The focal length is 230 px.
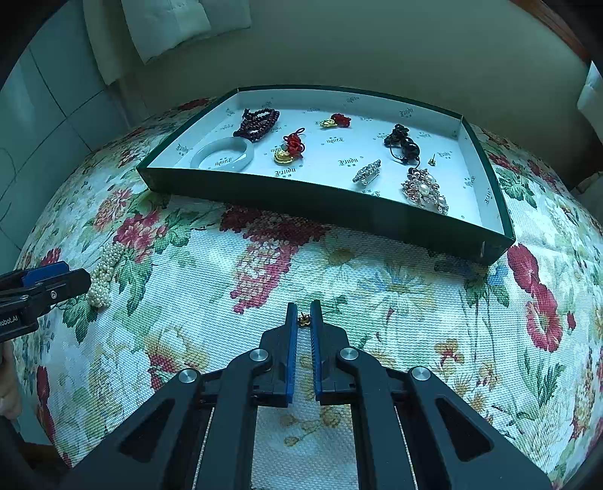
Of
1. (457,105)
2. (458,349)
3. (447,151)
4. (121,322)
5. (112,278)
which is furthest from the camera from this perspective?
(457,105)

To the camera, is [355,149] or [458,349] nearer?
[458,349]

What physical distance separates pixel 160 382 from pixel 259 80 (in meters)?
0.574

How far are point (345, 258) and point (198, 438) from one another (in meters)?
0.128

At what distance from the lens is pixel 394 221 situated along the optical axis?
0.451ft

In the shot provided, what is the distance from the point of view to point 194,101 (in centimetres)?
42.9

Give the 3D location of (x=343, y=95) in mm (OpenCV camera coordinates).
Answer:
(52, -206, 252)

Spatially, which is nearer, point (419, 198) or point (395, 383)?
point (395, 383)

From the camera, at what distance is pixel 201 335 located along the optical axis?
0.125 meters

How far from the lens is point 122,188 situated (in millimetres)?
224

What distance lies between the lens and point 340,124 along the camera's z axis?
0.241m

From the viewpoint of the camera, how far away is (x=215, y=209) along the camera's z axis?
0.591 ft

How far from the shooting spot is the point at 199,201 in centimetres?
18.8

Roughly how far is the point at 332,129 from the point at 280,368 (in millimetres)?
247

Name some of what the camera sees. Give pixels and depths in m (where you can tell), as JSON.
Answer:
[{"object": "green tray", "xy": [339, 211], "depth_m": 0.147}, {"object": "pearls", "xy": [103, 275]}, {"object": "white bangle", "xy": [222, 158]}, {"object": "small gold earring stud", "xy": [303, 320]}]

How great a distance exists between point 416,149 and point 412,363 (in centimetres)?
18.8

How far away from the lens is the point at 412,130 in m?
0.238

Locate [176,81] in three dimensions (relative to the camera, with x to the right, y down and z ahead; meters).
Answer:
(-0.351, -0.472, 0.435)
